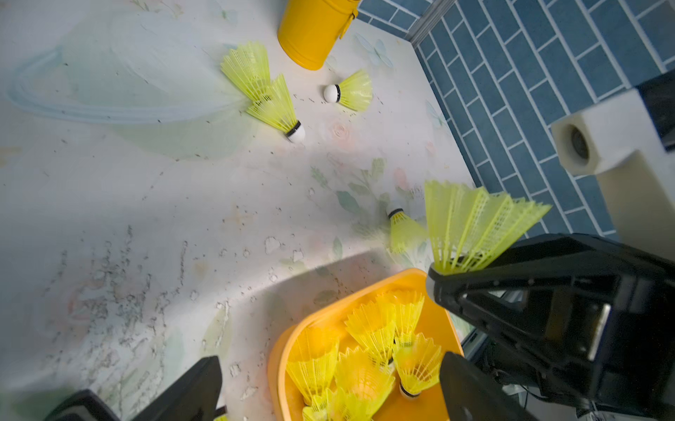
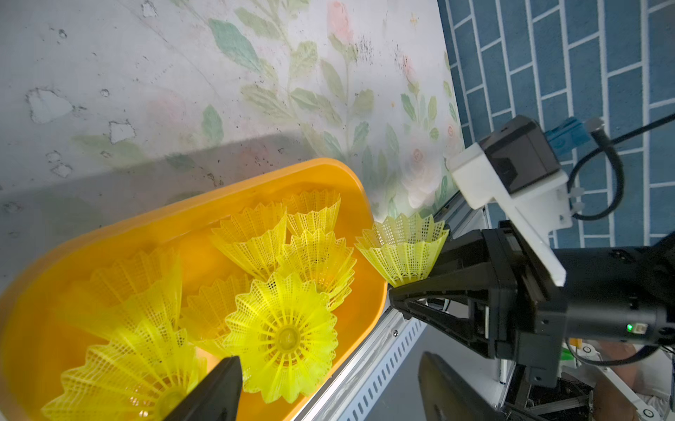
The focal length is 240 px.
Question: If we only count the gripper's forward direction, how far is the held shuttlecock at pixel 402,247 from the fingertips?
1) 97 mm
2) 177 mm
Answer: 1

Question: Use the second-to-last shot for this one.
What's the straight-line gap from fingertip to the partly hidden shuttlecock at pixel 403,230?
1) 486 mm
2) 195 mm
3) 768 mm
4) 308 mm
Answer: 4

